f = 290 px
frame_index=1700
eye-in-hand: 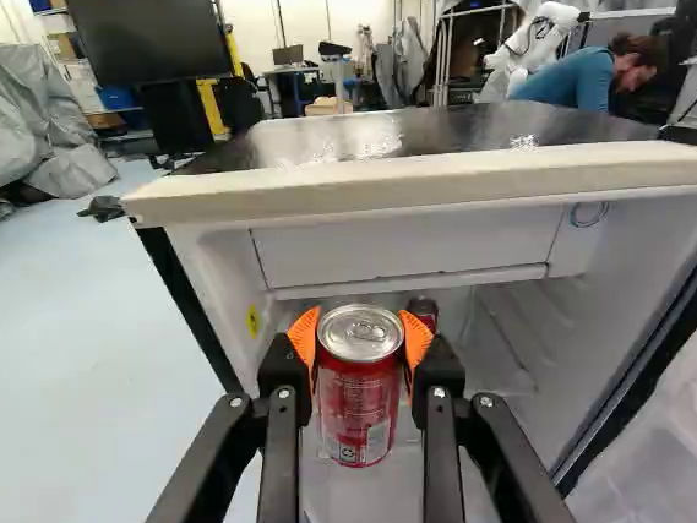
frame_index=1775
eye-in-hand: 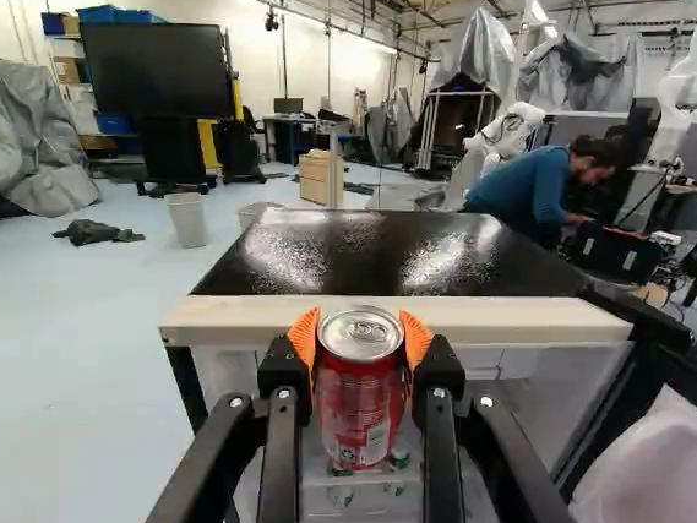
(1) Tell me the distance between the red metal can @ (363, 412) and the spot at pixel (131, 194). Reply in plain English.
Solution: 15.8 feet or so.
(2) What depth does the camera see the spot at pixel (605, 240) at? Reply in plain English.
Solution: About 4.1 feet from the camera.
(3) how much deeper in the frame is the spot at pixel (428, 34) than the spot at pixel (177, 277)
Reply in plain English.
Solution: Estimated 20.2 feet.
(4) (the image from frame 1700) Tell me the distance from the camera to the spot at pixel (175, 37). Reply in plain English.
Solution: I'd say 10.4 feet.
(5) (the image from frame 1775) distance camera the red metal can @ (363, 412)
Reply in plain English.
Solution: The camera is 0.6 feet from the red metal can @ (363, 412).
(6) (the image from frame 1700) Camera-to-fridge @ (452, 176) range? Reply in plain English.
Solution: That's 0.6 feet.
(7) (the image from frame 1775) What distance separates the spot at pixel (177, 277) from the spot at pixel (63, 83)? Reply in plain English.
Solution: Estimated: 13.1 feet.
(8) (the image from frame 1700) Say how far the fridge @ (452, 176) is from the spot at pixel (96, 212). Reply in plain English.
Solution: That's roughly 10.3 feet.
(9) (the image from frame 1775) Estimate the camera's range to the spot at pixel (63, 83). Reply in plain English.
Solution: Maybe 12.8 feet.
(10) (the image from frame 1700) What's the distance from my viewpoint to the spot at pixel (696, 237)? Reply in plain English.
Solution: Its depth is about 0.7 feet.
